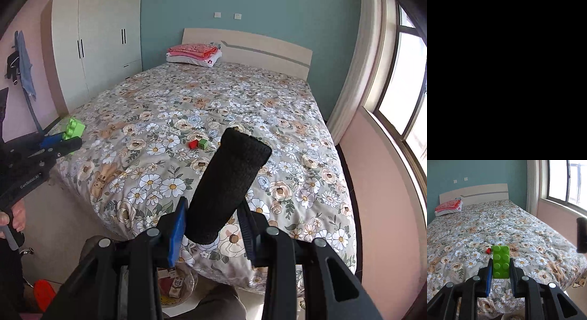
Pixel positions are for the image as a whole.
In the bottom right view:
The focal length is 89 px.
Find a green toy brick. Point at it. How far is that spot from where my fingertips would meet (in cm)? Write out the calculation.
Where the fingertips would meet: at (501, 262), depth ≈ 13.1 cm
Green toy brick: at (501, 261), depth ≈ 10.8 cm
Ahead = object depth − fingertip depth = 10.8 − 13.1 = -2.3 cm
Right of the fingertips ≈ 0.0 cm
Down from the fingertips ≈ -0.8 cm
Straight-line distance = √(ahead² + right² + down²) = √((-2.3)² + 0.0² + (-0.8)²) = 2.4 cm
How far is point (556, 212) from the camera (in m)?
1.455
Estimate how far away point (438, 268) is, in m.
0.487
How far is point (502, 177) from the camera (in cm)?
190.8
